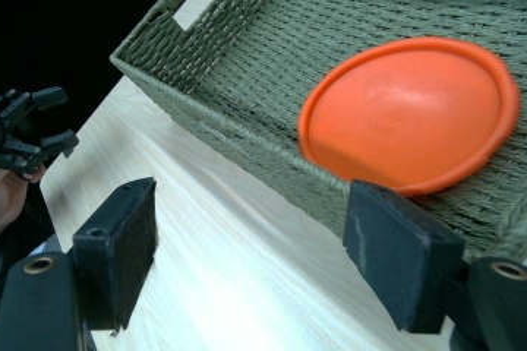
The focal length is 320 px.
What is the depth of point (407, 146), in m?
0.24
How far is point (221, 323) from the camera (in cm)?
27.2
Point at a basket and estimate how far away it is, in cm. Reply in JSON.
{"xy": [229, 72], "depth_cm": 42.0}
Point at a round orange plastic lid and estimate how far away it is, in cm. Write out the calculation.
Location: (407, 114)
Opposite edges: (316, 87), (507, 137)
Size in pixels = sqrt((507 - 316)^2 + (137 - 87)^2) = 197 px
Actual size: about 14.5 cm
Depth = focal length * actual size / size in pixels = 320 * 14.5 / 197 = 23.6 cm
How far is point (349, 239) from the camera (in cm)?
10.1
